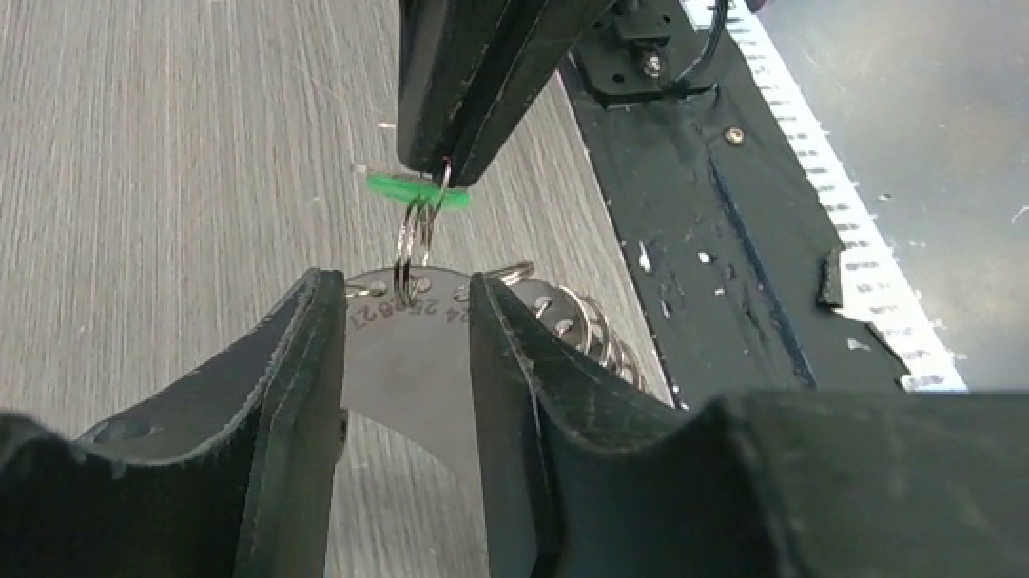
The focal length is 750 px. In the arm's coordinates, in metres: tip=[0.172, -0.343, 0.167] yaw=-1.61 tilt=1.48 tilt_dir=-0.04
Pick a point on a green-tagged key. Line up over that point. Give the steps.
Green-tagged key: pixel (406, 189)
Spot straight below the gripper: (395, 482)
Gap right in the image ≈ -0.001 m
Gap up in the image ≈ 0.014 m
Image right, in the arm's axes = (cos(yaw), sin(yaw)) = (cos(-1.61), sin(-1.61)) = (-0.039, -0.999)
Image up, in the arm's axes = (-sin(yaw), cos(yaw)) = (0.999, -0.039)
Move = gap right × image right + gap up × image up = -0.001 × (-0.039, -0.999) + 0.014 × (0.999, -0.039) = (0.014, 0.000) m
New position = tip + move = (0.172, -0.343) + (0.014, 0.000) = (0.186, -0.343) m
Length of the move = √(0.014² + 0.000²) = 0.014 m
Lined up before moving (within 0.02 m)? 0.014 < 0.02, so yes
